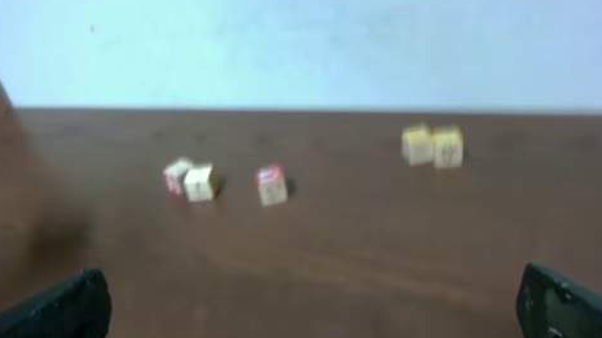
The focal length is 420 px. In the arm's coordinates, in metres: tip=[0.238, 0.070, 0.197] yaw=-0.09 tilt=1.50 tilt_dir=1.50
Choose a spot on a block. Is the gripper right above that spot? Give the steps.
Block: pixel (273, 190)
Where the gripper would land: below the image
Error right in the image ≈ -0.073 m
Error up in the image ≈ 0.323 m
Image right, in the arm's axes = (cos(yaw), sin(yaw)) = (cos(-0.09), sin(-0.09)) = (0.996, -0.090)
Image up, in the arm's axes = (-sin(yaw), cos(yaw)) = (0.090, 0.996)
Move = error right · image right + error up · image up = -0.073 · (0.996, -0.090) + 0.323 · (0.090, 0.996) = (-0.044, 0.328) m
Goal = tip + move = (0.238, 0.070) + (-0.044, 0.328) = (0.194, 0.398) m
Distance to move = √((-0.044)² + 0.328²) = 0.331 m
Lined up (within 0.02 m)? 0.331 ≥ 0.02, so no
